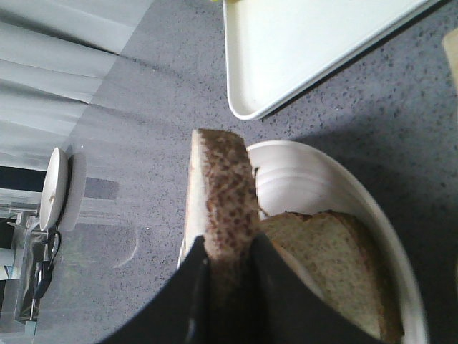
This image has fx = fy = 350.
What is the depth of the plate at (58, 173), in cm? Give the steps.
Actual size ≈ 19.9 cm
Edges: (46, 229), (62, 150)
Size in the image = √((62 - 46)² + (229 - 150)²) = 81 px
Depth = focal length × actual size / size in the image = 350 × 19.9 / 81 = 86.0 cm
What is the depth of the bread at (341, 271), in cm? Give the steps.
Actual size ≈ 3.4 cm
Edges: (321, 289), (374, 242)
Size in the image = √((374 - 321)² + (289 - 242)²) = 71 px
Depth = focal length × actual size / size in the image = 350 × 3.4 / 71 = 16.8 cm
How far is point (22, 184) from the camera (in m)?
1.070
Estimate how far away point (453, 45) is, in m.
0.146
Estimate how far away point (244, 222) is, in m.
0.103
